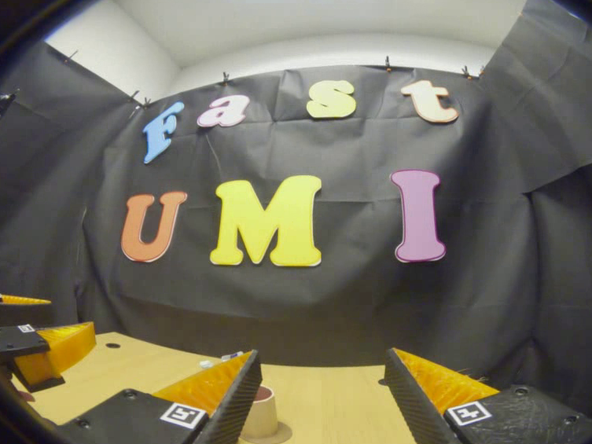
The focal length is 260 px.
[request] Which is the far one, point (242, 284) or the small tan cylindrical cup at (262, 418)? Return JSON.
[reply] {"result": "point (242, 284)"}
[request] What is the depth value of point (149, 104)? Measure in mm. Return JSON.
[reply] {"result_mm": 1199}
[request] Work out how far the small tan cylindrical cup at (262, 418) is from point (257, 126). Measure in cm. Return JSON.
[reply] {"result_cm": 100.4}
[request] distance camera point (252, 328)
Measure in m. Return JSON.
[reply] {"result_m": 0.665}
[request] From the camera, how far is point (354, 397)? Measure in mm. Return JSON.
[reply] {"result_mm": 416}
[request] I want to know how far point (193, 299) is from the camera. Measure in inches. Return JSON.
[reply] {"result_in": 28.3}
